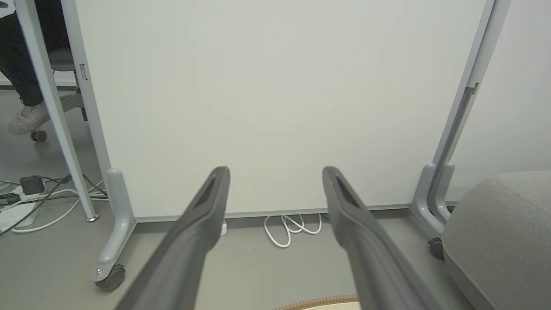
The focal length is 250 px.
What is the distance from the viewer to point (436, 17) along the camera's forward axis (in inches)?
23.40

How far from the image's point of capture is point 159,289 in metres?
0.062

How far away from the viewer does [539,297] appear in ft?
1.263

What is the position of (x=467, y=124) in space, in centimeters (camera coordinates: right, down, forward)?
(60.0, -9.5, 74.5)

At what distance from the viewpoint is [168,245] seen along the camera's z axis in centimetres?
7.3

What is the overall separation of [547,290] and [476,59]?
1.909 ft

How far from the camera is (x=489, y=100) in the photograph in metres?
0.715

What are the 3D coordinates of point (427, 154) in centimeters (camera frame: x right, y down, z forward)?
(48.6, -0.2, 77.4)

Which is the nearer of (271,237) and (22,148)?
(271,237)

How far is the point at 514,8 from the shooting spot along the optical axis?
1.971 ft

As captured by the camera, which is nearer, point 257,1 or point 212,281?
point 257,1

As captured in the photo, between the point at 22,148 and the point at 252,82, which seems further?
the point at 22,148

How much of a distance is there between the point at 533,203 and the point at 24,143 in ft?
6.588

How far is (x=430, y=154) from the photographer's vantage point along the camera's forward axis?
77.6 centimetres

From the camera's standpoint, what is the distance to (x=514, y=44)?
643mm

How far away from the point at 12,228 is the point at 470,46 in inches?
57.90

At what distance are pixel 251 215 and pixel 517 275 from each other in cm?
64.0
